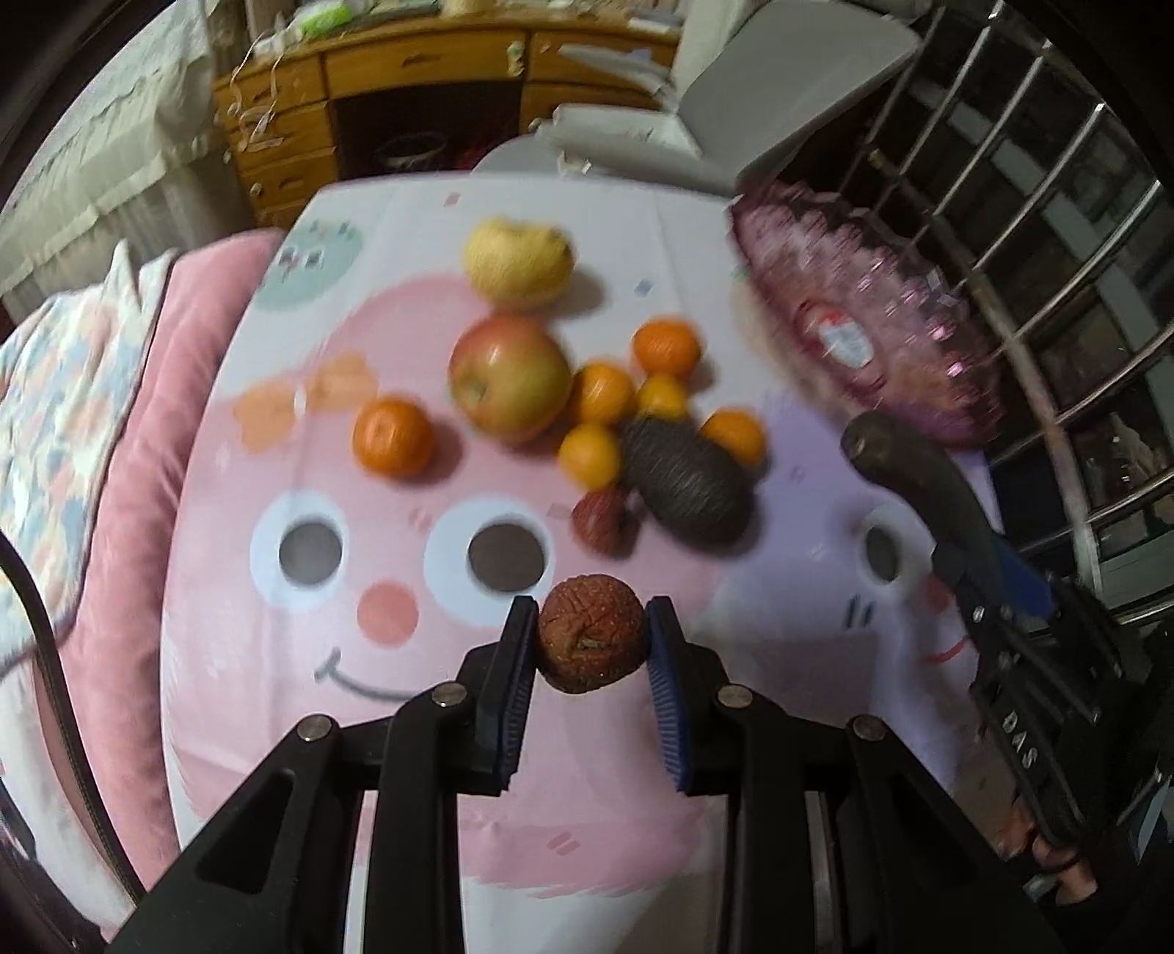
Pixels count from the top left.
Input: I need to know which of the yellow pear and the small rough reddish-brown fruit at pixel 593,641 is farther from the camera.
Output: The yellow pear.
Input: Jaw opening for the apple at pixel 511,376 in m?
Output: 0.060 m.
